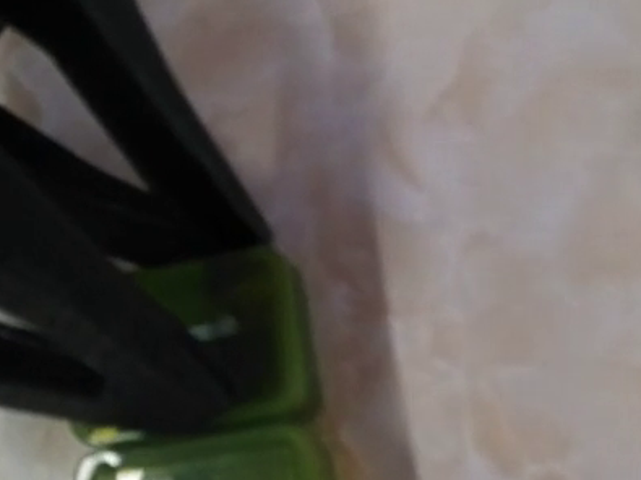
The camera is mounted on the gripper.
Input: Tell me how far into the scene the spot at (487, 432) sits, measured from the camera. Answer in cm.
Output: Around 14.1cm.
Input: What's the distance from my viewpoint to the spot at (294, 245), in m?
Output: 0.160m, roughly.
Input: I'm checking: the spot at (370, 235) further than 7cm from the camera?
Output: yes
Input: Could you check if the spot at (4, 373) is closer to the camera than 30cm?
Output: yes
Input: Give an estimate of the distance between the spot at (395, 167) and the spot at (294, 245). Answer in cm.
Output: Looks like 2.5cm.
